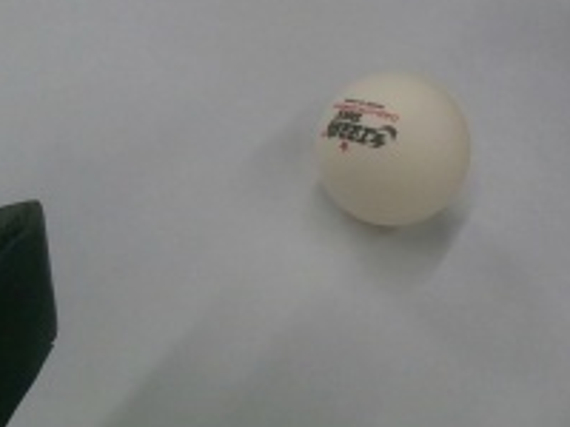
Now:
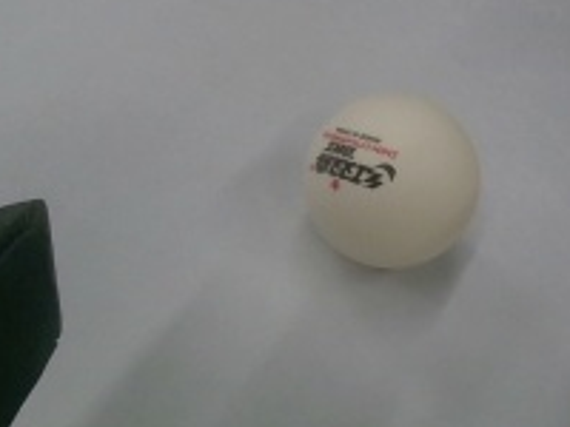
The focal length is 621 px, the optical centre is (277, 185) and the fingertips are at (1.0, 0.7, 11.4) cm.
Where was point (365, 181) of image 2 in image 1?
[370, 141]
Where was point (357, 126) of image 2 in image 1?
[363, 96]
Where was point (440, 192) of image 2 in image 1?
[436, 152]
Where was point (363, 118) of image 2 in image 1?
[368, 89]
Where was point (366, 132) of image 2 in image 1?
[371, 100]
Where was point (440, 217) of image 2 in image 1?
[436, 176]
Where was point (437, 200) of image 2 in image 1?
[433, 160]
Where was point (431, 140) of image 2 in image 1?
[427, 109]
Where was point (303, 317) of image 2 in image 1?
[316, 283]
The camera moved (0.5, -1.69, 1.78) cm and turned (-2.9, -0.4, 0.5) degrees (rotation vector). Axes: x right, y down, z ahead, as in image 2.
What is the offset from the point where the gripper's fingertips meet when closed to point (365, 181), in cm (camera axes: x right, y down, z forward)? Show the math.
Same point in image 1: (370, 141)
Lens distortion: small
Corrected for the turn = (370, 141) rotated by (2.9, 0.4, -0.5) degrees = (374, 108)
Parallax in y = 108 - 181 = -73 px
Pixels from centre = 108 - 185 = -77 px
Depth = (focal length * move down - pixels from centre * move ahead) / parallax = (621 * (-1.69) - (-77) * 1.78) / (-73) = (-1049.49 - (-137.06)) / (-73) = -912.43 / (-73) = 12.5 cm
Right of the camera = (x - centre x) * depth / focal length = (365 - 277) * 12.5 / 621 = 1.8 cm
Down from the camera = (y - centre y) * depth / focal length = (181 - 185) * 12.5 / 621 = -0.1 cm
From the fingertips = (right, down, depth) - fingertips = (1.8, -0.1, 12.5) - (1.0, 0.7, 11.4) = (0.8, -0.8, 1.1) cm
Between the fingers? maybe
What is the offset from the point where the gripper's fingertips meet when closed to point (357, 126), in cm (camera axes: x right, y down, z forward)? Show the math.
Same point in image 1: (363, 96)
Lens distortion: small
Corrected for the turn = (363, 96) rotated by (2.9, 0.4, -0.5) degrees = (367, 63)
Parallax in y = 63 - 126 = -63 px
Pixels from centre = 63 - 185 = -122 px
Depth = (focal length * move down - pixels from centre * move ahead) / parallax = (621 * (-1.69) - (-122) * 1.78) / (-63) = (-1049.49 - (-217.16)) / (-63) = -832.33 / (-63) = 13.2 cm
Right of the camera = (x - centre x) * depth / focal length = (357 - 277) * 13.2 / 621 = 1.7 cm
Down from the camera = (y - centre y) * depth / focal length = (126 - 185) * 13.2 / 621 = -1.3 cm
From the fingertips = (right, down, depth) - fingertips = (1.7, -1.3, 13.2) - (1.0, 0.7, 11.4) = (0.7, -2.0, 1.8) cm
Between the fingers? no
